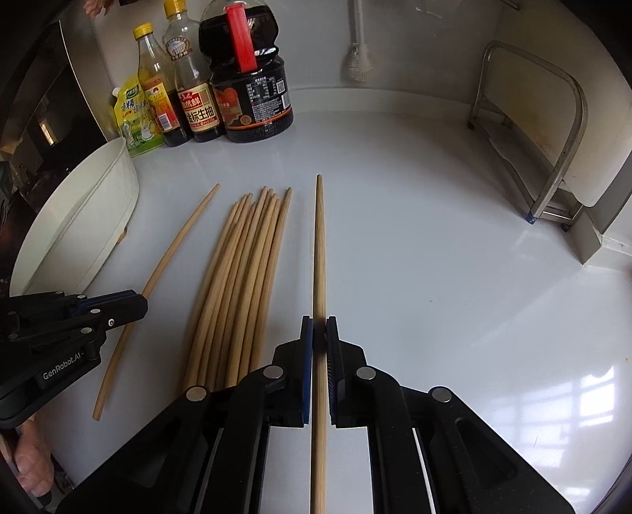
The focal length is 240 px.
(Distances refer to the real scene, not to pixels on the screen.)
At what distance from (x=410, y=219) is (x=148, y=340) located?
0.798 ft

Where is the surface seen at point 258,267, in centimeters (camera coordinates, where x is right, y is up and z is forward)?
(-4.4, 0.1, 17.6)

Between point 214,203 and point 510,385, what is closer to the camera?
point 510,385

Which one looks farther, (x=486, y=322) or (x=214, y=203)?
(x=214, y=203)

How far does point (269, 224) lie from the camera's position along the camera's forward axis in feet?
0.65

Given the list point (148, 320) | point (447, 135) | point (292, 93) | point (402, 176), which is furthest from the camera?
point (292, 93)

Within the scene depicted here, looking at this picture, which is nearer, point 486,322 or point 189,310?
point 486,322

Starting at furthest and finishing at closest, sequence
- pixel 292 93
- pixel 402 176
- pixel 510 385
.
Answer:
pixel 292 93 → pixel 402 176 → pixel 510 385

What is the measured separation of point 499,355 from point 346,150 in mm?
255

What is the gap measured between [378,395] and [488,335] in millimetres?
126

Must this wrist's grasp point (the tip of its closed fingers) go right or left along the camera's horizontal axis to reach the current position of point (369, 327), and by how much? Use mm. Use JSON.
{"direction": "right", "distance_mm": 33}

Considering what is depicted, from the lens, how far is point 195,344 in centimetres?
14.4

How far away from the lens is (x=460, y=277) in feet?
0.53

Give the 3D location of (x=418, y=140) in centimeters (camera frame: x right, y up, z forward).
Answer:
(13.0, 16.6, 26.3)

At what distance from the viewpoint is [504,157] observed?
0.678ft

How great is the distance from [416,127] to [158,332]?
1.279ft

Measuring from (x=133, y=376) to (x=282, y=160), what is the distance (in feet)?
0.87

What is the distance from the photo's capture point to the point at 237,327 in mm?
151

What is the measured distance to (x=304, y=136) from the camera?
0.931 ft

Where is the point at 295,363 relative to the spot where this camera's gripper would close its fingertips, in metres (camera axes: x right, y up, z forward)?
(-0.009, 0.002, -0.045)

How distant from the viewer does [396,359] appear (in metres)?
0.14

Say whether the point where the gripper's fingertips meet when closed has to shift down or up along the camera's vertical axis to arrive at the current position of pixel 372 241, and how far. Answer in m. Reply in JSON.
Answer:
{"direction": "up", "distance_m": 0.058}

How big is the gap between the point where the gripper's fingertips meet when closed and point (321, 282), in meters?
0.03

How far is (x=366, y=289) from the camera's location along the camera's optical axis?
166mm

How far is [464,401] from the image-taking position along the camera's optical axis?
4.61 inches

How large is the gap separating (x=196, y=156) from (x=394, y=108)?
0.31 metres

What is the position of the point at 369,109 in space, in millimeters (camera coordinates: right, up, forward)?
(82, 249, 314)
